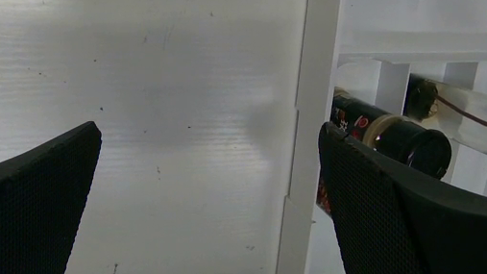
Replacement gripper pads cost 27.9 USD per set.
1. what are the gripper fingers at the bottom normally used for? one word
Grasping
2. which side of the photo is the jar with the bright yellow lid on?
The jar is on the right, but its lid is black, not yellow.
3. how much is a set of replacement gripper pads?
A set of replacement gripper pads costs 27.9 USD.
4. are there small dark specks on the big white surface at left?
Yes, several specks.
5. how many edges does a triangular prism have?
Nine edges
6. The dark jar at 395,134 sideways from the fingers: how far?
4.6 in to the right
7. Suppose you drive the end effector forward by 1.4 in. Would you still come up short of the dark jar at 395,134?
yes
